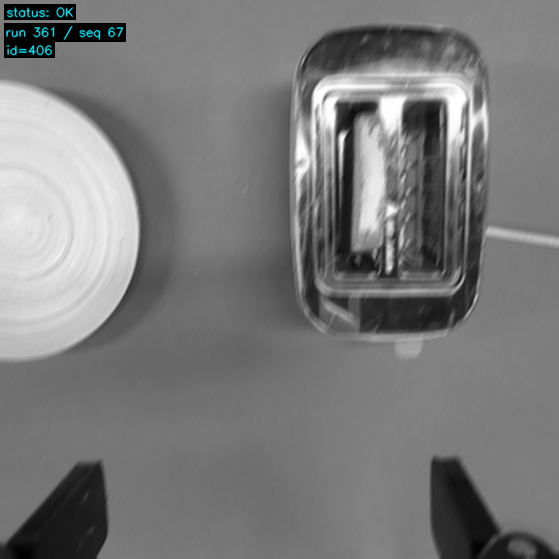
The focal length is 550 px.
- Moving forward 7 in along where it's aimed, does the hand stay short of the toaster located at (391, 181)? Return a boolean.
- true
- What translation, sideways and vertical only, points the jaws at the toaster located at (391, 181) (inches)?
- 3.2 in right and 3.8 in up
